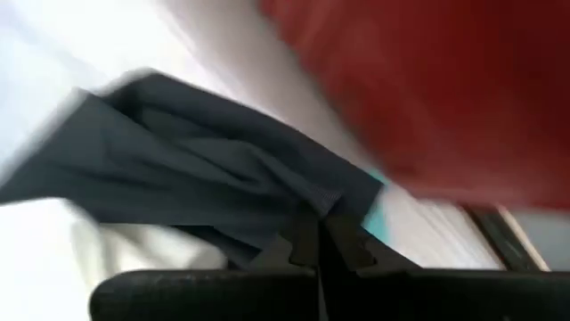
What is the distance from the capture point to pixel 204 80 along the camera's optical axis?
0.28 m

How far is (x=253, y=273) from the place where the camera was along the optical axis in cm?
3.6

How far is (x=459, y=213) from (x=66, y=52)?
422 millimetres

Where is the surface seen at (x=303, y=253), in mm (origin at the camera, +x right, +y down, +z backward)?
(4, 20, -64)

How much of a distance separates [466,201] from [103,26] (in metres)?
0.35

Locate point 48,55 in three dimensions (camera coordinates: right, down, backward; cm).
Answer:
(-21.2, -9.4, -25.3)

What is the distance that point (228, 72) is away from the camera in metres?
0.28

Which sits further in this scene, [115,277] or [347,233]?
[347,233]

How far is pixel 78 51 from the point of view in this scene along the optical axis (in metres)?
0.26

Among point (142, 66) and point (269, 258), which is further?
point (142, 66)

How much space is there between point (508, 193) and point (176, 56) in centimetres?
28.5

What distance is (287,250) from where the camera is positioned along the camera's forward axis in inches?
2.56

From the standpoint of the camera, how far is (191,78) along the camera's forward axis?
0.27 m

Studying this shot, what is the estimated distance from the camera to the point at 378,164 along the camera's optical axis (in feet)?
0.97

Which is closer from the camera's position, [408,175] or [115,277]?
[115,277]

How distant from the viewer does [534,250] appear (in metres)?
0.32

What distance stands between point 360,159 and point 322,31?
13.8cm
